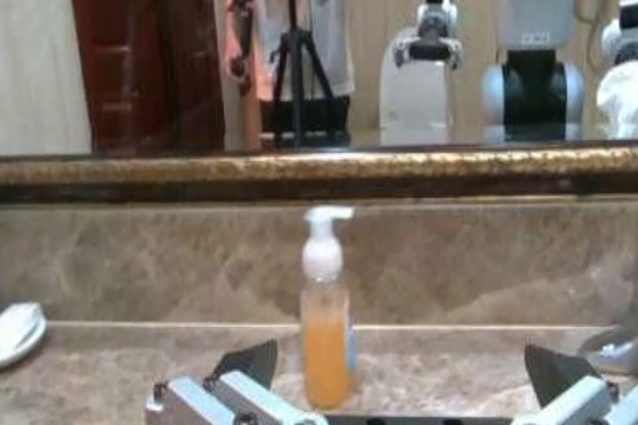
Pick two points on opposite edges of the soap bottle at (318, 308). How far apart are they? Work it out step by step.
Actual size ≈ 4.8 cm
Edges: (300, 308), (348, 308)
Apparent size = 348 - 300 = 48 px
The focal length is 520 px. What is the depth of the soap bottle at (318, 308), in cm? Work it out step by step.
Depth = focal length × actual size / apparent size = 520 × 4.8 / 48 = 52.0 cm
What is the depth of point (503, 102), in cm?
121.6
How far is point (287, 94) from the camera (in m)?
1.606
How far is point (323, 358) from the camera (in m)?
0.520
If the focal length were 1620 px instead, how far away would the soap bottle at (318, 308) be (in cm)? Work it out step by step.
Depth = focal length × actual size / apparent size = 1620 × 4.8 / 48 = 162.0 cm
